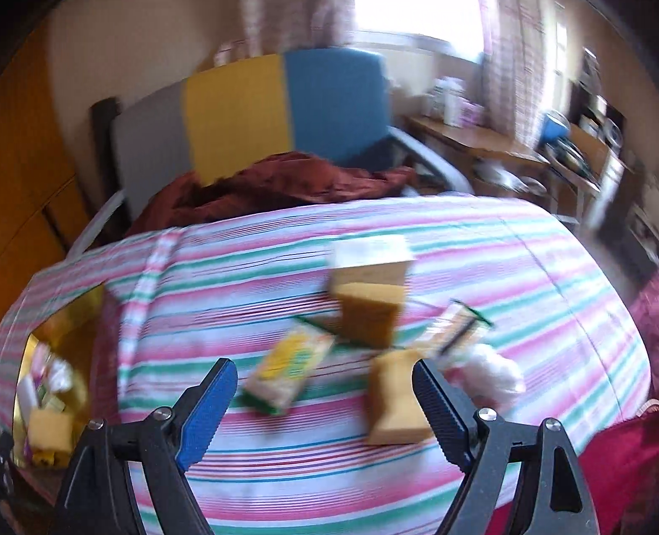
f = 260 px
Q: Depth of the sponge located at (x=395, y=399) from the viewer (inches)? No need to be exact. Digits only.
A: 7
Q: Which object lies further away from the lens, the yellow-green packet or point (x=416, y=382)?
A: yellow-green packet
